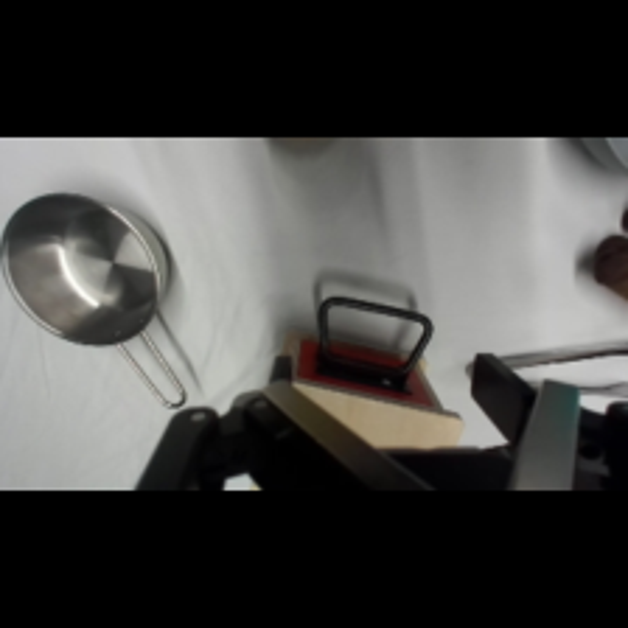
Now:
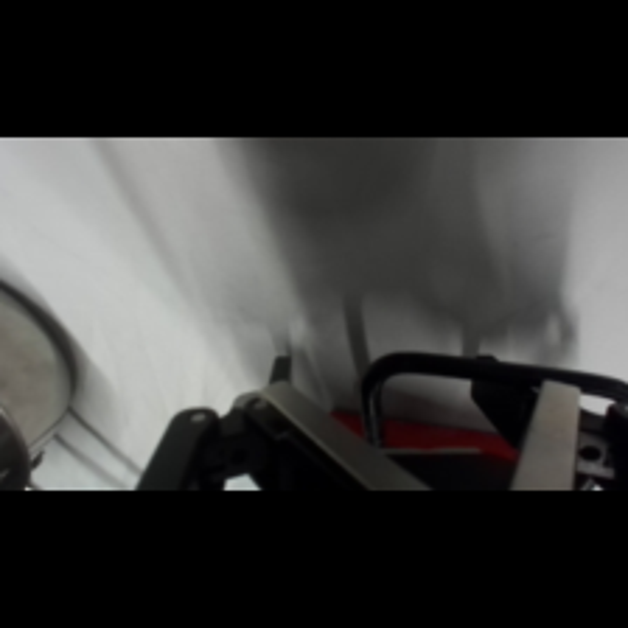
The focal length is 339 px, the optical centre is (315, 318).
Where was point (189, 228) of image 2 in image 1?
[250, 203]
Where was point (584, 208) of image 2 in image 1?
[417, 209]
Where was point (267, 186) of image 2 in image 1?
[289, 188]
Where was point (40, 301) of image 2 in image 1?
[163, 235]
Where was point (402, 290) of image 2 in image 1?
[345, 241]
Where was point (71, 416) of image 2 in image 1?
[154, 312]
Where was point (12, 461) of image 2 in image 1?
[152, 301]
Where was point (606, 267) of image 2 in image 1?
[430, 236]
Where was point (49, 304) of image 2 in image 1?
[167, 237]
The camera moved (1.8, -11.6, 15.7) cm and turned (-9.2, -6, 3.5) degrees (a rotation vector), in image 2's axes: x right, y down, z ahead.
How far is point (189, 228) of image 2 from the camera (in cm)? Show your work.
In image 1: (250, 203)
Lens distortion: small
With the camera's turn undone = (250, 203) rotated by (9.2, 6, -3.5) degrees = (274, 144)
Shift in x = 274 − 189 = 85 px
Pixels from centre = 274 − 315 = -41 px
Depth = (focal length × move right − pixels from centre × move ahead) ÷ shift = (339 × 1.8 − (-41) × 15.7) ÷ 85 = (610.2 − (-643.7)) ÷ 85 = 1253.9 ÷ 85 = 14.8 cm
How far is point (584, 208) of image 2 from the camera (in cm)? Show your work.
In image 1: (417, 209)
Lens distortion: small
With the camera's turn undone = (417, 209) rotated by (9.2, 6, -3.5) degrees = (457, 131)
Shift in x = 457 − 584 = -127 px
Pixels from centre = 457 − 315 = 142 px
Depth = (focal length × move right − pixels from centre × move ahead) ÷ shift = (339 × 1.8 − 142 × 15.7) ÷ (-127) = (610.2 − 2229.4) ÷ (-127) = -1619.2 ÷ (-127) = 12.7 cm
